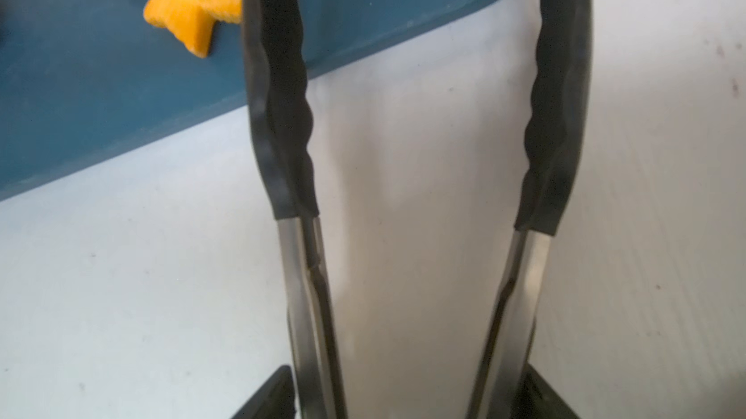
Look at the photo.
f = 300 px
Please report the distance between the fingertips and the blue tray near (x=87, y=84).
0.180 meters
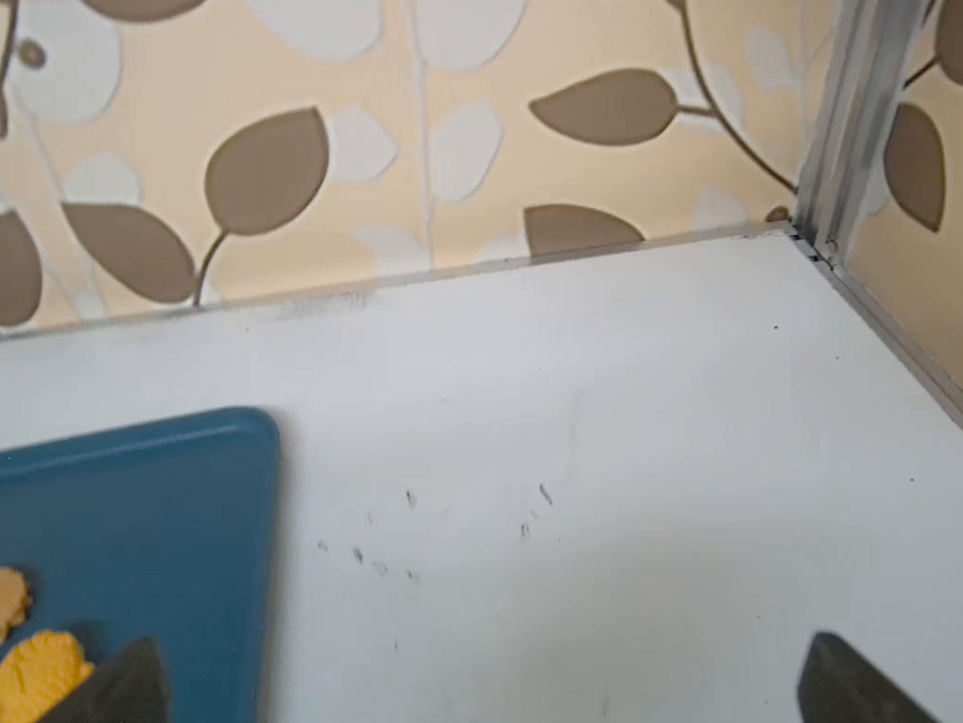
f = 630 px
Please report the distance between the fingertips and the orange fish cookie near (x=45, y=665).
0.264 meters
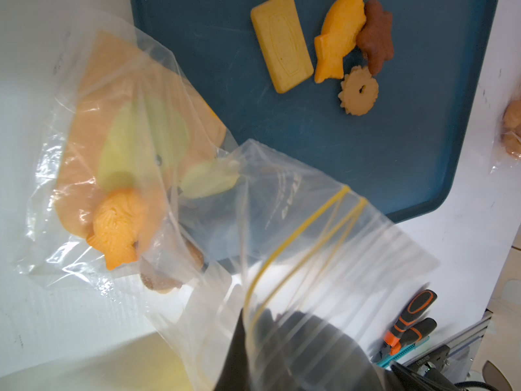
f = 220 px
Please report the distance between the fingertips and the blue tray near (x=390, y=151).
0.242 meters
